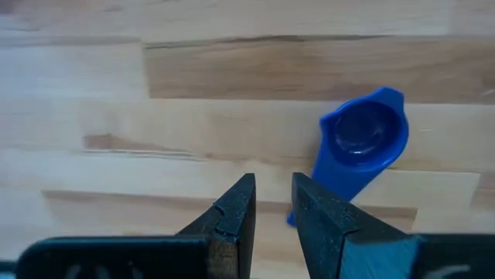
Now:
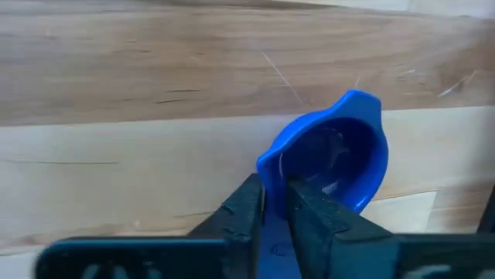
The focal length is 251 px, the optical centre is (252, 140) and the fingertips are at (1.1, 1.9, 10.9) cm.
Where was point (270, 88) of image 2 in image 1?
[341, 85]
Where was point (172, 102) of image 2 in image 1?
[281, 91]
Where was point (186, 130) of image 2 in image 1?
[287, 107]
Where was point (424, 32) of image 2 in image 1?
[460, 49]
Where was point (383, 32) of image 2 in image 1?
[426, 49]
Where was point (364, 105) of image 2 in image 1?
[390, 97]
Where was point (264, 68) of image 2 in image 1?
[339, 74]
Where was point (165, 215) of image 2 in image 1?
[271, 154]
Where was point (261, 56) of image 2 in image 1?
[336, 66]
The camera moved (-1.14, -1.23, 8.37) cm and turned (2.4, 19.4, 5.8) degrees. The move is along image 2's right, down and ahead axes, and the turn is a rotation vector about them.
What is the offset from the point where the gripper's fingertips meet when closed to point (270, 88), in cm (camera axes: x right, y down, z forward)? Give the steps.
Match in image 1: (341, 85)
Lens distortion: small, but the parallax is too slight for a reliable depth
Estimated depth ~ 10.7 cm
Right of the camera = (x - centre x) * depth / focal length = (270 - 252) * 10.7 / 251 = 0.8 cm
Down from the camera = (y - centre y) * depth / focal length = (88 - 140) * 10.7 / 251 = -2.2 cm
From the fingertips = (right, down, depth) - fingertips = (0.8, -2.2, 10.7) - (1.1, 1.9, 10.9) = (-0.3, -4.1, -0.2) cm
If I closed now, would that point be between the fingertips? no
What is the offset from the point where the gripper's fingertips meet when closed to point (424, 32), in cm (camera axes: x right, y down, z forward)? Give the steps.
Match in image 1: (460, 49)
Lens distortion: small
Corrected for the turn = (460, 49) rotated by (-2.4, -19.4, -5.8) degrees = (336, 63)
Shift in x = 336 - 424 = -88 px
Pixels from centre = 336 - 252 = 84 px
Depth = (focal length * move right - pixels from centre * move ahead) / shift = (251 * (-1.14) - 84 * 8.37) / (-88) = (-286.14 - 703.08) / (-88) = -989.22 / (-88) = 11.2 cm
Right of the camera = (x - centre x) * depth / focal length = (424 - 252) * 11.2 / 251 = 7.7 cm
Down from the camera = (y - centre y) * depth / focal length = (32 - 140) * 11.2 / 251 = -4.8 cm
From the fingertips = (right, down, depth) - fingertips = (7.7, -4.8, 11.2) - (1.1, 1.9, 10.9) = (6.6, -6.7, 0.3) cm
If I closed now, would that point be between the fingertips? no
